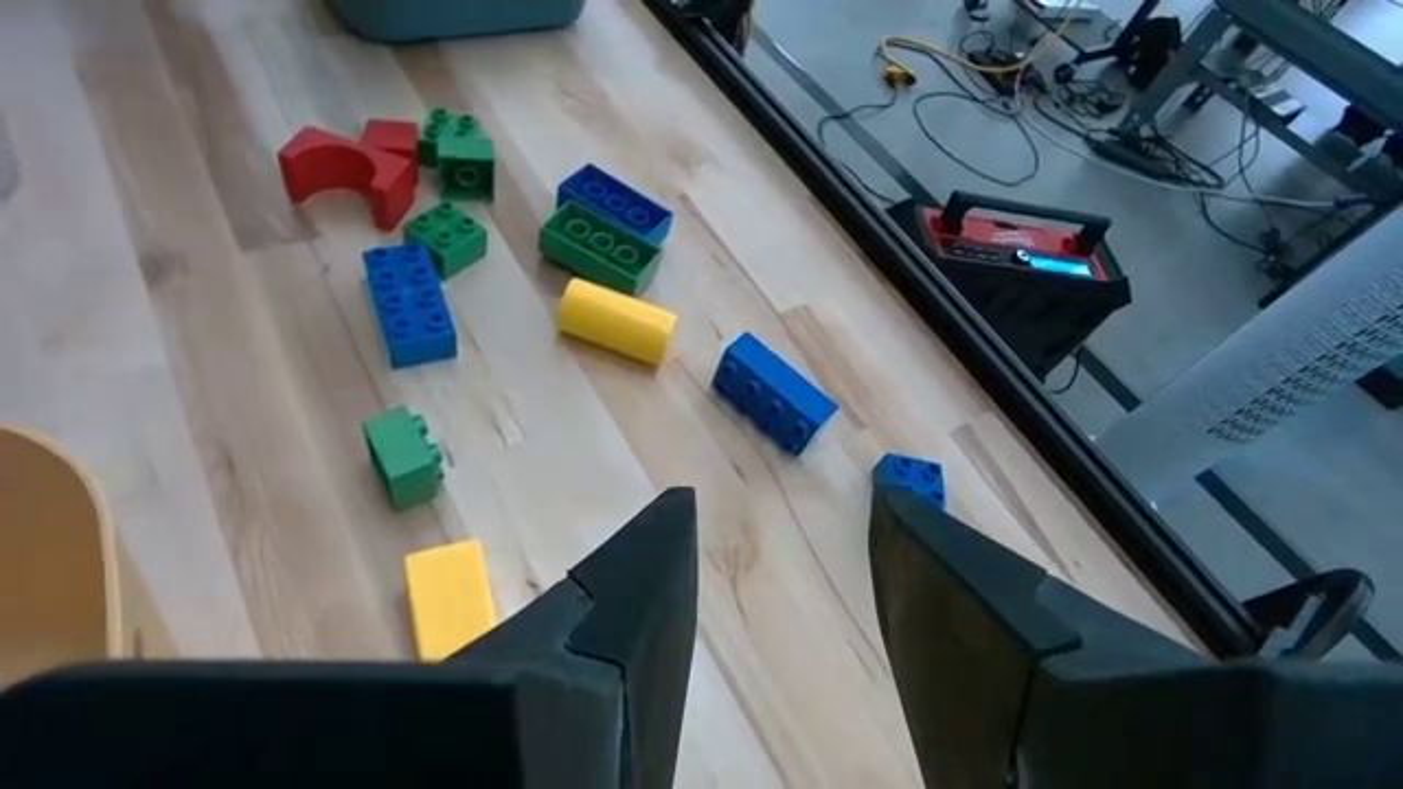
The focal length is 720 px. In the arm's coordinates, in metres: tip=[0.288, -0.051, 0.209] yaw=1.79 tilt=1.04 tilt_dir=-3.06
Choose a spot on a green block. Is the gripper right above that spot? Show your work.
Green block: at (592, 248)
Where the gripper would land: (612, 781)
Error right in the picture ~ -0.038 m
Error up in the picture ~ 0.268 m
Picture right, in the arm's axes = (cos(yaw), sin(yaw)) = (cos(1.79), sin(1.79)) = (-0.217, 0.976)
Picture up, in the arm's axes = (-sin(yaw), cos(yaw)) = (-0.976, -0.217)
Move = error right * picture right + error up * picture up = -0.038 * (-0.217, 0.976) + 0.268 * (-0.976, -0.217) = (-0.253, -0.095) m
New position = tip + move = (0.288, -0.051) + (-0.253, -0.095) = (0.035, -0.146) m
Length of the move = sqrt((-0.253)**2 + (-0.095)**2) = 0.270 m
Lined up (within 0.02 m)? 0.270 >= 0.02, so no
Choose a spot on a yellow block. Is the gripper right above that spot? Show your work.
Yellow block: at (610, 318)
Where the gripper would land: (612, 781)
Error right in the picture ~ -0.023 m
Error up in the picture ~ 0.212 m
Picture right, in the arm's axes = (cos(yaw), sin(yaw)) = (cos(1.79), sin(1.79)) = (-0.217, 0.976)
Picture up, in the arm's axes = (-sin(yaw), cos(yaw)) = (-0.976, -0.217)
Move = error right * picture right + error up * picture up = -0.023 * (-0.217, 0.976) + 0.212 * (-0.976, -0.217) = (-0.202, -0.068) m
New position = tip + move = (0.288, -0.051) + (-0.202, -0.068) = (0.086, -0.119) m
Length of the move = sqrt((-0.202)**2 + (-0.068)**2) = 0.213 m
Lined up (within 0.02 m)? 0.213 >= 0.02, so no
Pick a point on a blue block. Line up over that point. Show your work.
Blue block: at (757, 382)
Where the gripper would land: (612, 781)
Error right in the picture ~ 0.056 m
Error up in the picture ~ 0.183 m
Picture right, in the arm's axes = (cos(yaw), sin(yaw)) = (cos(1.79), sin(1.79)) = (-0.217, 0.976)
Picture up, in the arm's axes = (-sin(yaw), cos(yaw)) = (-0.976, -0.217)
Move = error right * picture right + error up * picture up = 0.056 * (-0.217, 0.976) + 0.183 * (-0.976, -0.217) = (-0.191, 0.015) m
New position = tip + move = (0.288, -0.051) + (-0.191, 0.015) = (0.097, -0.036) m
Length of the move = sqrt((-0.191)**2 + 0.015**2) = 0.192 m
Lined up before the move (within 0.02 m)? 0.192 >= 0.02, so no
